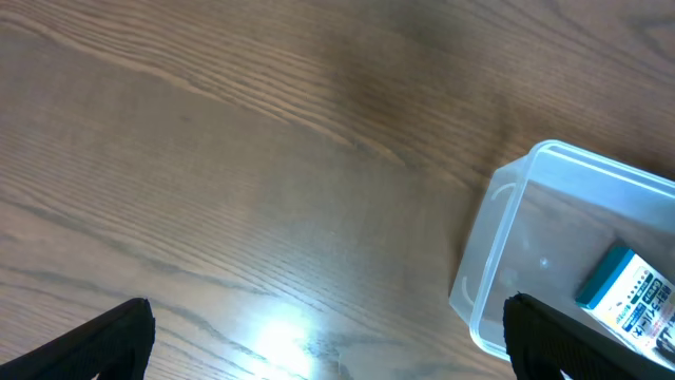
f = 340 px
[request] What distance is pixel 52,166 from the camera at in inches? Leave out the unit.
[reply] 15
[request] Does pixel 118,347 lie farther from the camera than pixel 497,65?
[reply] no
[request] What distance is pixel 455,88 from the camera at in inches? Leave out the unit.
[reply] 15
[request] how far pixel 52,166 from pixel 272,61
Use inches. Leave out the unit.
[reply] 11
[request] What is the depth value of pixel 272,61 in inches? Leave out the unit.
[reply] 15
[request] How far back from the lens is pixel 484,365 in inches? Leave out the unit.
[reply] 14
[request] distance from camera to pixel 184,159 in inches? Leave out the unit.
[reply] 15
